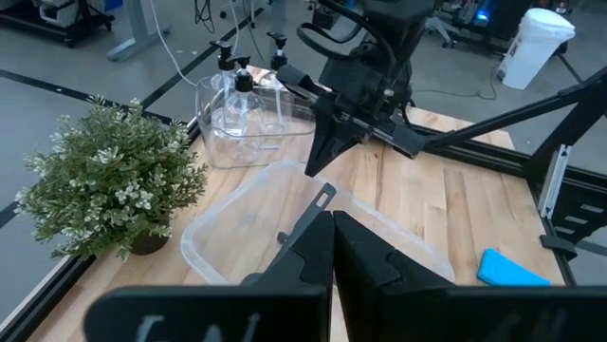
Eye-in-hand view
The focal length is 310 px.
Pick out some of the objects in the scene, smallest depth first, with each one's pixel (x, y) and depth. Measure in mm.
- potted green plant: [116, 176]; 321 mm
- clear plastic bin: [442, 268]; 333 mm
- blue object: [495, 269]; 498 mm
- clear pump bottle: [244, 106]; 547 mm
- clear pump bottle: [224, 80]; 554 mm
- clear plastic bin: [257, 146]; 584 mm
- white plastic bucket: [542, 31]; 2683 mm

